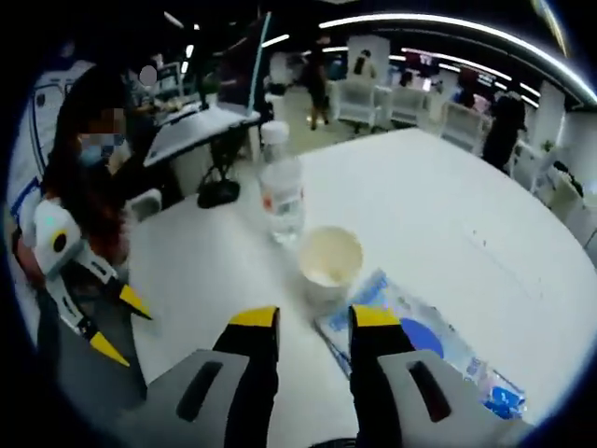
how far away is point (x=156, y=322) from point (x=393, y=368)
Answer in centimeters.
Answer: ~29.6 cm
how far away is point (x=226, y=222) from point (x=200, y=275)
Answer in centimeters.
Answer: ~11.6 cm
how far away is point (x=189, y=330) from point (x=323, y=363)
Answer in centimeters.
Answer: ~16.8 cm
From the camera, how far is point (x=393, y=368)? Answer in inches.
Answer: ~1.9 in
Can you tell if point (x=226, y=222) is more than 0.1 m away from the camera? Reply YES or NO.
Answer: YES
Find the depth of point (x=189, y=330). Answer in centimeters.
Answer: ~19.1 cm
